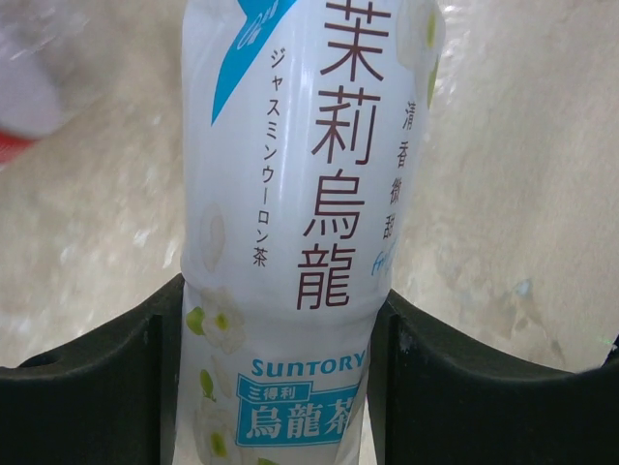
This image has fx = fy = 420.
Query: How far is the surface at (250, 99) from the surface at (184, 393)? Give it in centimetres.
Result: 7.5
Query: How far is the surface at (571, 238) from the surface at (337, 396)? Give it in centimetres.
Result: 16.0
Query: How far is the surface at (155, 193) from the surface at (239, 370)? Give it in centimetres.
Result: 11.2
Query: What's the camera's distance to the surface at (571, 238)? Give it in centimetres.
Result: 20.2
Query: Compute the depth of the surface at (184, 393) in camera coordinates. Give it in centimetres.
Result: 10.5
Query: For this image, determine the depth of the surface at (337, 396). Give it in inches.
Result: 3.8
